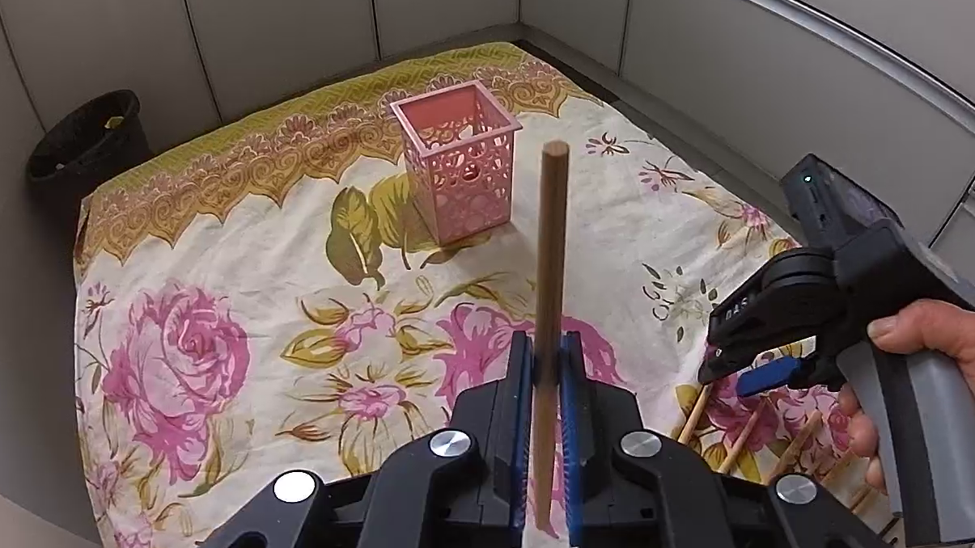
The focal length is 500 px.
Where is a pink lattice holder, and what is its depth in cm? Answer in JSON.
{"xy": [479, 150], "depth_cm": 35.9}
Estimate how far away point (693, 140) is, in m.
1.03
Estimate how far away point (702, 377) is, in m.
0.32
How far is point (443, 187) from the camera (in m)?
0.36
